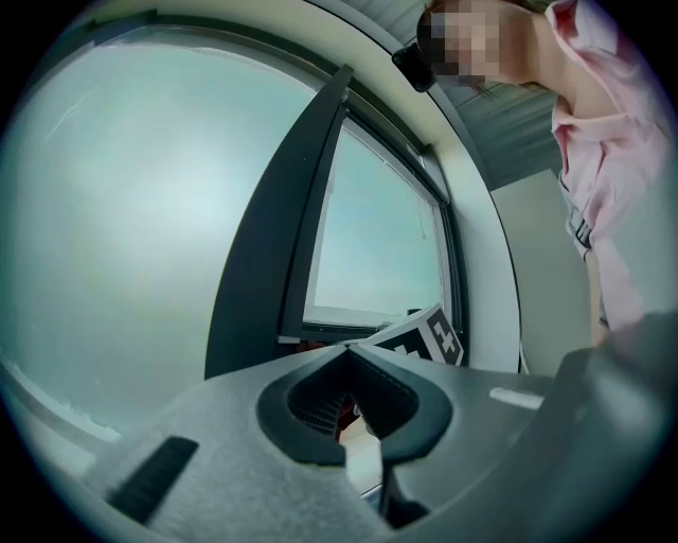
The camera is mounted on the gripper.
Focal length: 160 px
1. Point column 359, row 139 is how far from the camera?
~58.3 centimetres
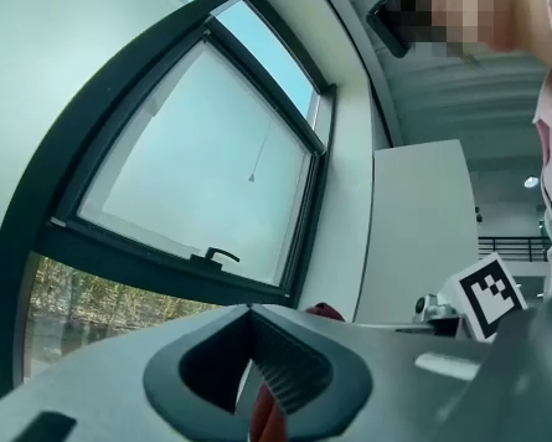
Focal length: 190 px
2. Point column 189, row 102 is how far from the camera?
~52.4 centimetres
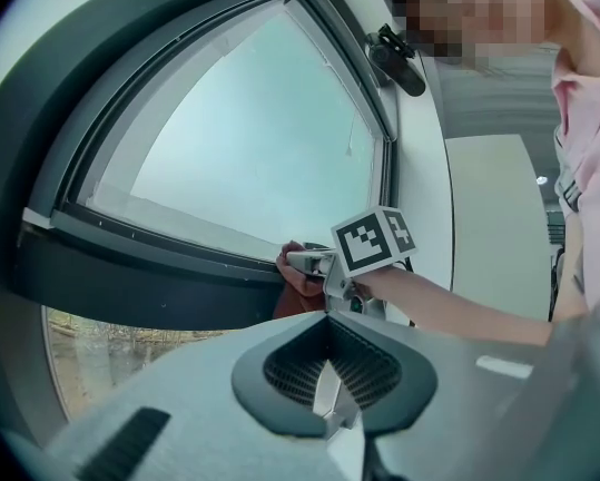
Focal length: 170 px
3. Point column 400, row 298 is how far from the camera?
~18.5 centimetres
